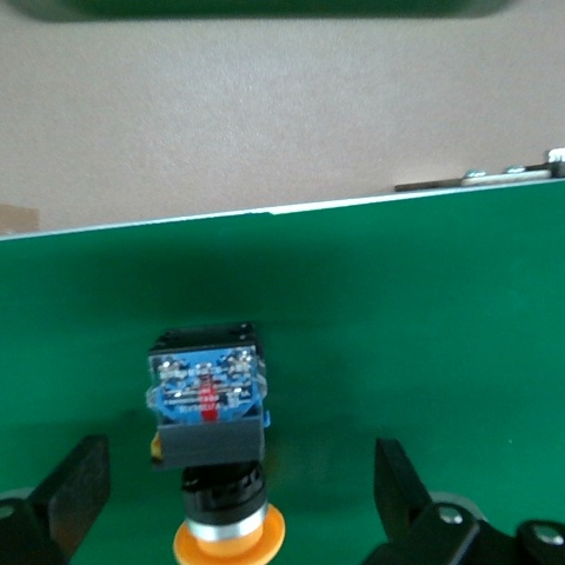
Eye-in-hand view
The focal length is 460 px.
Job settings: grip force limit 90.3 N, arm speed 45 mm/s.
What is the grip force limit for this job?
90.3 N
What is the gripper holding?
Nothing
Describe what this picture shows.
A push-button switch with an orange-yellow cap lies on a green surface between two black gripper fingers, with a beige surface beyond the green edge.
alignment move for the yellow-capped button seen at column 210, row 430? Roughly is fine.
Left by 1 cm, up by 2 cm.
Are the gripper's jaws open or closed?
The gripper's jaws are open.
